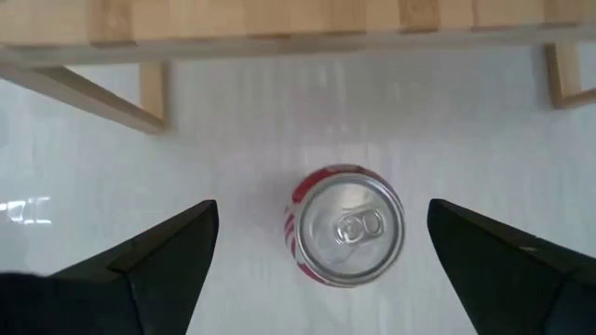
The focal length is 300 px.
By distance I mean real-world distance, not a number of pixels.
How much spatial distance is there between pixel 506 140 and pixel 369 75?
0.140 metres

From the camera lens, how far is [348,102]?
0.276 m

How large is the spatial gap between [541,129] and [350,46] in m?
0.263

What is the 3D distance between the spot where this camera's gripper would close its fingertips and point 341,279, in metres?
0.053

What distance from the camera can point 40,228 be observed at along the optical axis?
0.256m

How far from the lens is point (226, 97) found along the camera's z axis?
0.272 meters

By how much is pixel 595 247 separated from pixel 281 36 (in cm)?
34.2

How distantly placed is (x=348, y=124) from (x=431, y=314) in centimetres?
18.1

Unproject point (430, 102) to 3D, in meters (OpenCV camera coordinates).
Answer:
(0.123, -0.059, 0.278)

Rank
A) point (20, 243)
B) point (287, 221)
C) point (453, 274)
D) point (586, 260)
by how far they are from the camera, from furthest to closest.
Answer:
1. point (20, 243)
2. point (287, 221)
3. point (453, 274)
4. point (586, 260)

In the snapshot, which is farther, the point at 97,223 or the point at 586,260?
the point at 97,223

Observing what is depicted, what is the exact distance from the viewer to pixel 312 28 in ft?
0.348

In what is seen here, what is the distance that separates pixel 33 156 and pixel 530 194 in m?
0.444

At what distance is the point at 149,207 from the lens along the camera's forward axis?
0.261 metres

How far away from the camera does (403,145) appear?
27.3 cm

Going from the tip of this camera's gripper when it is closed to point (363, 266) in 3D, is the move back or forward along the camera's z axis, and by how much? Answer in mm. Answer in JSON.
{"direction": "forward", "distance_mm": 38}

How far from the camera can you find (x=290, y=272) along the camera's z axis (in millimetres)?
259

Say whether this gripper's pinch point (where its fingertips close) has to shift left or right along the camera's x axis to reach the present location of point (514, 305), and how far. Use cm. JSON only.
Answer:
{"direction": "right", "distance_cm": 4.2}

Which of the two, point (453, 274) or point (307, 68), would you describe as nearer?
point (453, 274)

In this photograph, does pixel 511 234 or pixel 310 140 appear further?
pixel 310 140

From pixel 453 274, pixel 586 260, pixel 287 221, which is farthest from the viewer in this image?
pixel 287 221

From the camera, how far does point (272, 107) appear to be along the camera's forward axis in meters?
0.273

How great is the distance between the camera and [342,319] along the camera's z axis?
0.843 feet

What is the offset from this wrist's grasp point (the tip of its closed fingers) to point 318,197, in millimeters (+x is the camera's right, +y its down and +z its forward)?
(0, -3, 40)

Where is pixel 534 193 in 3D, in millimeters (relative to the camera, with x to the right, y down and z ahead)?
(216, 24, 273)

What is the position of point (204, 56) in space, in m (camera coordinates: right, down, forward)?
(-0.036, -0.042, 0.116)

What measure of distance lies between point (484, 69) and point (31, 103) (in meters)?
0.414
